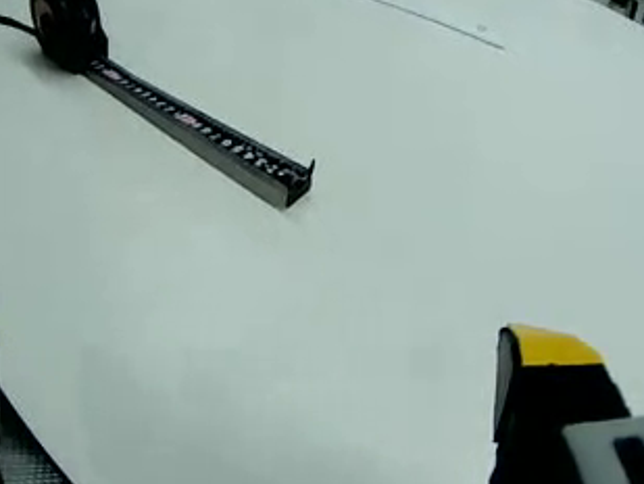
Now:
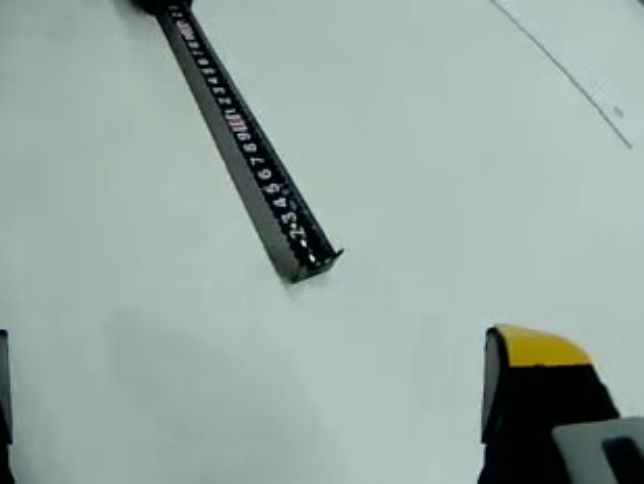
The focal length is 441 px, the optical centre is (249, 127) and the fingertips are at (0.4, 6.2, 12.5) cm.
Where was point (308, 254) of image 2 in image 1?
[290, 179]
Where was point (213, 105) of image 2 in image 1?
[161, 115]
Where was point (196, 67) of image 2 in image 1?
[133, 96]
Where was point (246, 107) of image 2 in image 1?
[189, 106]
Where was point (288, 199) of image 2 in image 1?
[253, 151]
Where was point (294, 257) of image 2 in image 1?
[282, 186]
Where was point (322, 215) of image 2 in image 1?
[283, 160]
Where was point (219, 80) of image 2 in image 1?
[158, 97]
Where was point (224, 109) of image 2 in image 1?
[172, 114]
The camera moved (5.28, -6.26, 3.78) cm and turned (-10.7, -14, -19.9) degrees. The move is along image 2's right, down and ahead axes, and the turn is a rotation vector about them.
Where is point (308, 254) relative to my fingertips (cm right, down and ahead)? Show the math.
In image 1: (290, 179)
Lens distortion: small
Corrected for the turn = (290, 179) rotated by (10.7, 14, 19.9) degrees = (394, 129)
Shift in y = 129 - 254 = -125 px
Pixels from centre = 129 - 127 = 2 px
Depth = (focal length * move down - pixels from centre * move ahead) / shift = (441 * (-6.26) - 2 * 3.78) / (-125) = (-2760.66 - 7.56) / (-125) = -2768.22 / (-125) = 22.1 cm
Right of the camera: about 3.1 cm
Down from the camera: about 6.6 cm
From the fingertips = (right, down, depth) - fingertips = (3.1, 6.6, 22.1) - (0.4, 6.2, 12.5) = (2.7, 0.4, 9.6) cm
Between the fingers? no
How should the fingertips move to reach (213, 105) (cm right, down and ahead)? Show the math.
In image 1: (161, 115)
Lens distortion: small
Corrected for the turn = (161, 115) rotated by (10.7, 14, 19.9) degrees = (291, 22)
Shift in y = 22 - 105 = -83 px
Pixels from centre = 22 - 127 = -105 px
Depth = (focal length * move down - pixels from centre * move ahead) / shift = (441 * (-6.26) - (-105) * 3.78) / (-83) = (-2760.66 - (-396.9)) / (-83) = -2363.76 / (-83) = 28.5 cm
Right of the camera = (x - centre x) * depth / focal length = (213 - 249) * 28.5 / 441 = -2.3 cm
Down from the camera = (y - centre y) * depth / focal length = (105 - 127) * 28.5 / 441 = -1.4 cm
From the fingertips = (right, down, depth) - fingertips = (-2.3, -1.4, 28.5) - (0.4, 6.2, 12.5) = (-2.7, -7.6, 16.0) cm
Between the fingers? no
